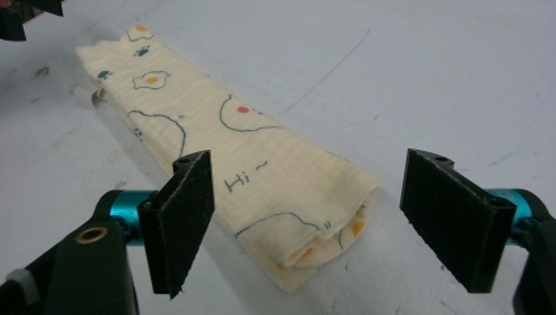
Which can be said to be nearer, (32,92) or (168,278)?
(168,278)

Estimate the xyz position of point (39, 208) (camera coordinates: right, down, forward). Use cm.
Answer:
(-17.5, 3.7, 20.8)

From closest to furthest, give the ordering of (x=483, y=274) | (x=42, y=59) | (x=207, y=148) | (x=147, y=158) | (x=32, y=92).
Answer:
(x=483, y=274)
(x=207, y=148)
(x=147, y=158)
(x=32, y=92)
(x=42, y=59)

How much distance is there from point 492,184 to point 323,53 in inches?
6.13

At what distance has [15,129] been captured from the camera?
0.27m

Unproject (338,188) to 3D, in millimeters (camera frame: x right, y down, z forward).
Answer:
(30, 15, 142)

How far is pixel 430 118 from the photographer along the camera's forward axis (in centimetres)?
18.0

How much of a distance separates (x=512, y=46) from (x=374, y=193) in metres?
0.15

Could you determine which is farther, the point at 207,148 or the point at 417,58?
the point at 417,58

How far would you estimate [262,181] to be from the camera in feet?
0.50

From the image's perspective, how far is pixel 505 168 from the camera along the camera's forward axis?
0.15 m

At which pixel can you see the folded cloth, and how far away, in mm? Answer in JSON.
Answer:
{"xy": [249, 163], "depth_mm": 162}

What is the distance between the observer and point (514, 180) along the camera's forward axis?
5.82 inches

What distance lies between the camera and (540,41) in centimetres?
19.7

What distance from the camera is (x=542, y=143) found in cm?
15.6

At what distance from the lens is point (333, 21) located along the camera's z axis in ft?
0.86

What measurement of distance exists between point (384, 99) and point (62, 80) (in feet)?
1.09

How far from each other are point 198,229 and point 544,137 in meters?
0.19
